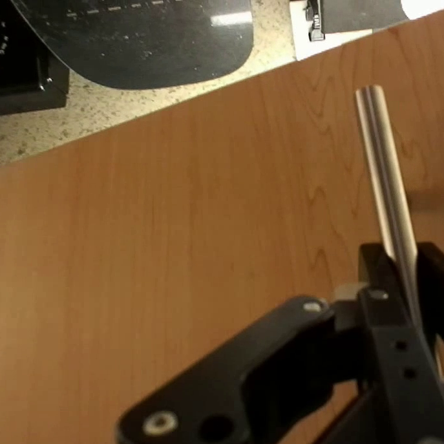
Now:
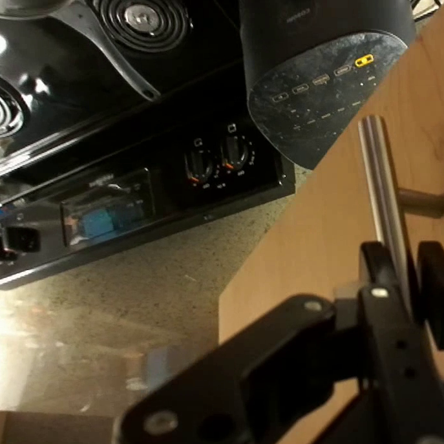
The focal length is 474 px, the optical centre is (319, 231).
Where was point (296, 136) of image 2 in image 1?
[72, 27]
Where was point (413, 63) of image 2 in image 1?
moved
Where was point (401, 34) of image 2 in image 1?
out of view
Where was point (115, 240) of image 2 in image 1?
out of view
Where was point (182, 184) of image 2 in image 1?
out of view
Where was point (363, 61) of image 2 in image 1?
out of view
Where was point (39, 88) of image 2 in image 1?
out of view
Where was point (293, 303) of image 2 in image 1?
on the gripper
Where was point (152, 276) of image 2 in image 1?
out of view
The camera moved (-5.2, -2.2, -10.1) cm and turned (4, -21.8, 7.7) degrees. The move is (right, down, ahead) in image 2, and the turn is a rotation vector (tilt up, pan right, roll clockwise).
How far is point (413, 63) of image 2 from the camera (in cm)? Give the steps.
In image 1: it moved, so can't triangulate
Depth: about 22.0 cm
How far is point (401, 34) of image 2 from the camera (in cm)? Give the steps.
In image 1: out of view, so can't triangulate
Depth: about 61.9 cm
